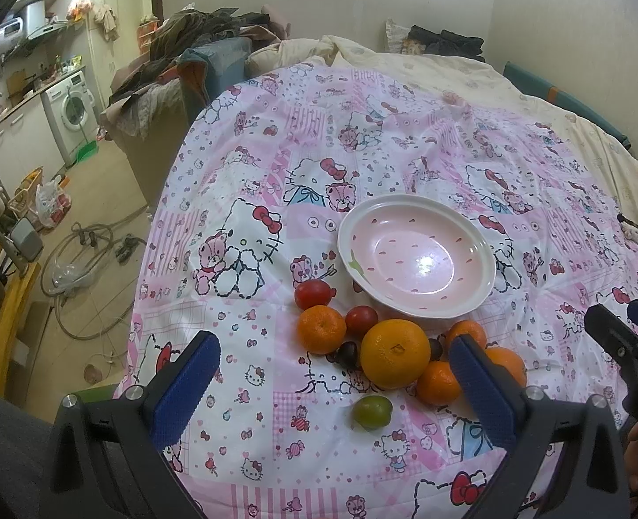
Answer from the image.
The straight-line distance between the patterned cloth at x=287, y=459 and the spot at pixel x=264, y=430 is 3.0 centimeters.
The 3D distance between the spot at pixel x=459, y=174 and the empty pink strawberry-print plate at x=477, y=261 comes to 22.4 centimeters.
Behind the empty pink strawberry-print plate at x=477, y=261, at a greater camera distance, sits the spot at pixel x=459, y=174, by 14.2 centimeters.
In this photo, of the green plum at x=371, y=411 and the spot at pixel x=166, y=249, the more distant one is the spot at pixel x=166, y=249.
Of the spot at pixel x=290, y=171 and the spot at pixel x=319, y=447, the one with the larger depth is the spot at pixel x=290, y=171.
In this photo, of the patterned cloth at x=287, y=459 and the spot at pixel x=160, y=191, the more distant one is the spot at pixel x=160, y=191.
Of the spot at pixel x=424, y=160 and the spot at pixel x=264, y=430, the one with the larger depth is the spot at pixel x=424, y=160.
